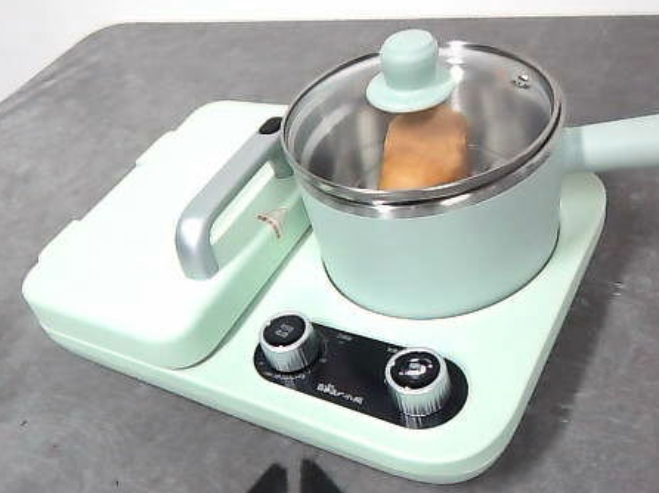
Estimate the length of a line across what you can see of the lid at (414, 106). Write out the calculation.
Real span ≈ 8.9 cm
Opposite edges: (384, 46), (458, 194)
Apparent span = √((458 - 384)² + (194 - 46)²) = 165 px
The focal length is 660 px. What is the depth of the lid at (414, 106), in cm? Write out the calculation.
Depth = focal length · real span / apparent span = 660 · 8.9 / 165 = 35.6 cm
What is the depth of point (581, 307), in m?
0.45
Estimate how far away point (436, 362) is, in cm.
35.8
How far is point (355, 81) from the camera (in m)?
0.40
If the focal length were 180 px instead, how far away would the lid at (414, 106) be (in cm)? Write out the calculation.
Depth = focal length · real span / apparent span = 180 · 8.9 / 165 = 9.7 cm
